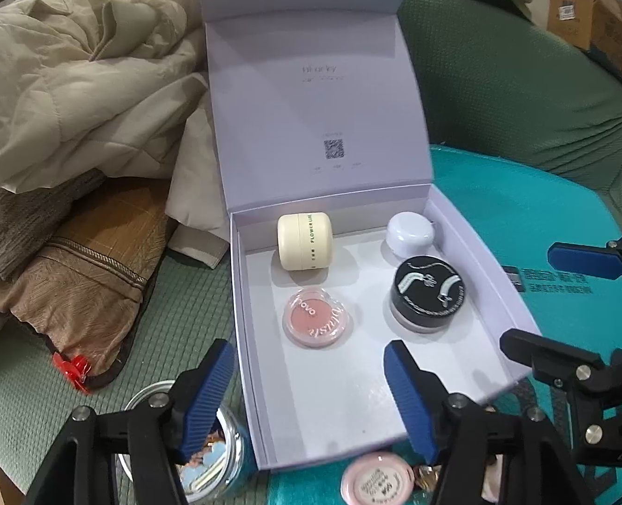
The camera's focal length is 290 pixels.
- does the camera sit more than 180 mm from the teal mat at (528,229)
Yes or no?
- yes
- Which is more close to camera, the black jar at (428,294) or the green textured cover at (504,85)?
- the black jar
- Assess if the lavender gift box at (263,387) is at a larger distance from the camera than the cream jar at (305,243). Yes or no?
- no
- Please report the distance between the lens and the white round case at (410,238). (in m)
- 0.260 m
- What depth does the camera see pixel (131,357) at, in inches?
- 8.7 in
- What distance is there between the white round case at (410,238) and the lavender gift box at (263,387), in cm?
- 18.5 cm
